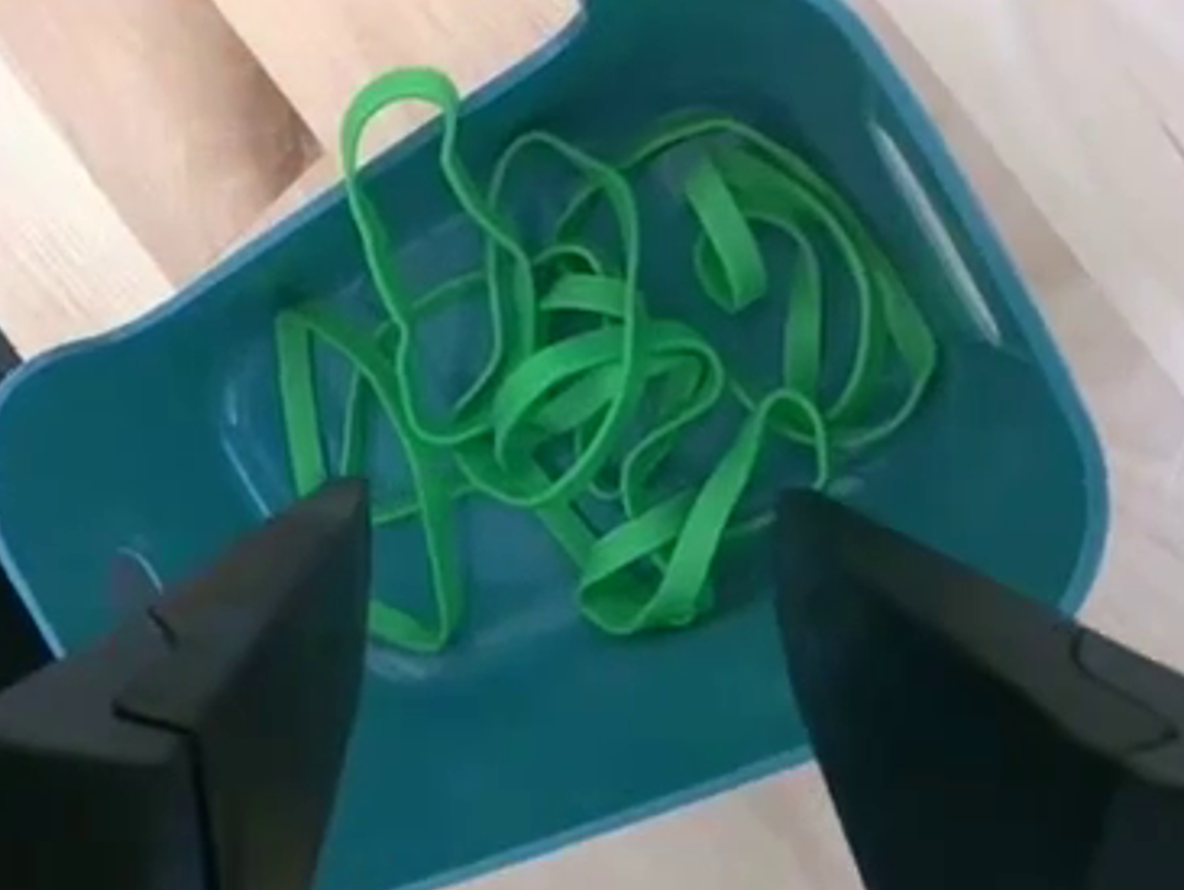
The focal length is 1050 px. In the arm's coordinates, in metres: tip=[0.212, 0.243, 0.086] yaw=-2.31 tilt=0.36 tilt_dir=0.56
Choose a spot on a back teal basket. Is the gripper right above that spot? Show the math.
Back teal basket: at (538, 736)
Spot straight below the gripper: (691, 348)
Gap right in the image ≈ -0.019 m
Gap up in the image ≈ -0.066 m
Image right, in the arm's axes = (cos(yaw), sin(yaw)) = (cos(-2.31), sin(-2.31)) = (-0.674, -0.739)
Image up, in the arm's axes = (-sin(yaw), cos(yaw)) = (0.739, -0.674)
Move = gap right × image right + gap up × image up = -0.019 × (-0.674, -0.739) + (-0.066) × (0.739, -0.674) = (-0.036, 0.059) m
Target = tip + move = (0.212, 0.243) + (-0.036, 0.059) = (0.176, 0.302) m
Length of the move = √((-0.036)² + 0.059²) = 0.069 m
Lined up (within 0.02 m)? 0.069 ≥ 0.02, so no
